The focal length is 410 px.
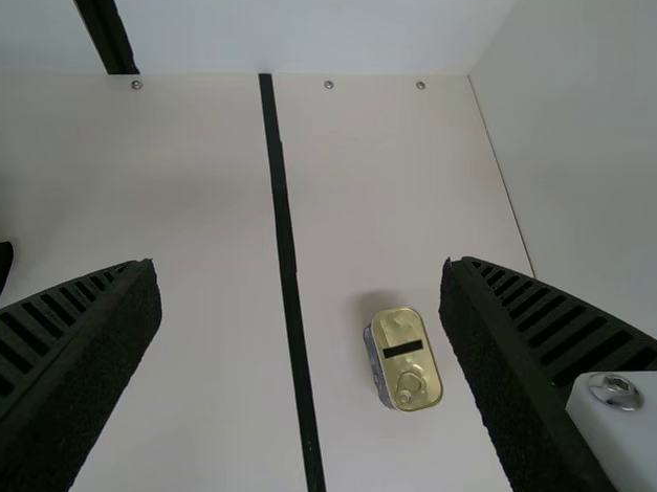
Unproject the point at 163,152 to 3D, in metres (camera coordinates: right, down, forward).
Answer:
(-0.201, -0.115, 0.501)

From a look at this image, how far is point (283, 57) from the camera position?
21.56 inches

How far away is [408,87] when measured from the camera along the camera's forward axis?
23.76 inches

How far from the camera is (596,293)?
43.5 centimetres

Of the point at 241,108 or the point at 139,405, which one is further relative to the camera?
the point at 241,108

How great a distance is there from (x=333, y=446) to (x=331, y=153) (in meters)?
0.347

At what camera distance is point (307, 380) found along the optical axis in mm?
432

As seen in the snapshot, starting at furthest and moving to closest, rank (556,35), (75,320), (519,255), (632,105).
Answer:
(519,255), (556,35), (632,105), (75,320)

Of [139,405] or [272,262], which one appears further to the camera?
[272,262]

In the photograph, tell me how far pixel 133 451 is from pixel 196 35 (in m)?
0.464

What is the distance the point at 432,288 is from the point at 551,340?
424 mm

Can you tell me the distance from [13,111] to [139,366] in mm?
349

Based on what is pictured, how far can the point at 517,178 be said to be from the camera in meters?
0.544

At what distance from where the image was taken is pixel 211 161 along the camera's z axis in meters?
0.507

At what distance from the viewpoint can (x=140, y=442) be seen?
387 mm

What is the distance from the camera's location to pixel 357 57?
0.566 metres

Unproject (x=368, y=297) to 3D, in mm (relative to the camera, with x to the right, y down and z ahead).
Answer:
(46, 60, 476)

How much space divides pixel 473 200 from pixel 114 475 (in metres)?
0.505

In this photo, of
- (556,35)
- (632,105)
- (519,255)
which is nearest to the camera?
(632,105)

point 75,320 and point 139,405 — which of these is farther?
point 139,405

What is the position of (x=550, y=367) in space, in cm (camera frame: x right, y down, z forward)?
(3.9, 2.2, 7.2)

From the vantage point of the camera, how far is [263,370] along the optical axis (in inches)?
16.88

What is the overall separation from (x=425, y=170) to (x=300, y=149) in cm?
17.1
